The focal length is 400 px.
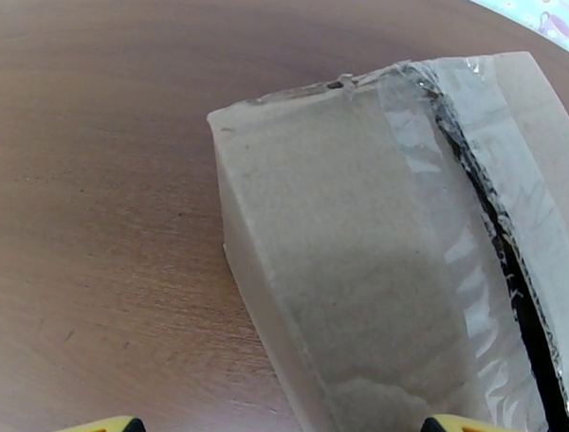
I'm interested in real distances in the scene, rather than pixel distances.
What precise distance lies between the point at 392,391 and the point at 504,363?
35 millimetres

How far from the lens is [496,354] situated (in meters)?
0.093

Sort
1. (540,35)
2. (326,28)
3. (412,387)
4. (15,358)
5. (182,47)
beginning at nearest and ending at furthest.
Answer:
(412,387)
(15,358)
(182,47)
(326,28)
(540,35)

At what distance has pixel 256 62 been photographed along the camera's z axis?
29.9cm

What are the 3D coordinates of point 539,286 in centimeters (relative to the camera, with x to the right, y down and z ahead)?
(7.5, 2.0, 9.8)

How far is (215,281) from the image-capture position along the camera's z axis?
247 millimetres

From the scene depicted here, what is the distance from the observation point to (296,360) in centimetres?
9.5

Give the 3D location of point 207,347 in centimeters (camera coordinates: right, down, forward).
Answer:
(-4.8, 8.1, 23.5)

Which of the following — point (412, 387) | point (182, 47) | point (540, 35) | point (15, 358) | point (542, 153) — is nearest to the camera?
point (412, 387)

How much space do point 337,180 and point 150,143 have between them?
203mm

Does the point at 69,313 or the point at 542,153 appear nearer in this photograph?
the point at 542,153

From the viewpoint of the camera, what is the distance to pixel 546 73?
36.0 cm

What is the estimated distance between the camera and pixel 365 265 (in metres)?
0.096

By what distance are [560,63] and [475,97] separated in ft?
1.362

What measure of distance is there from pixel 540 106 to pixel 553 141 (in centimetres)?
1.4

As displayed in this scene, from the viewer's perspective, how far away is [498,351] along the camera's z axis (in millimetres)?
93

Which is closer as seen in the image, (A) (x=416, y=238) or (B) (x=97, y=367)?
(A) (x=416, y=238)

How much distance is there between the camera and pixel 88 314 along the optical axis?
0.754 ft

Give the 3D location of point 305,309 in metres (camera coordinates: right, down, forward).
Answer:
(0.005, 0.022, 0.092)

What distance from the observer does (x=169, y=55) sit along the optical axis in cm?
29.1

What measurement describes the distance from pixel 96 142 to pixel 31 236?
0.270 feet

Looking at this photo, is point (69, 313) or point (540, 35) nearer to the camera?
point (69, 313)
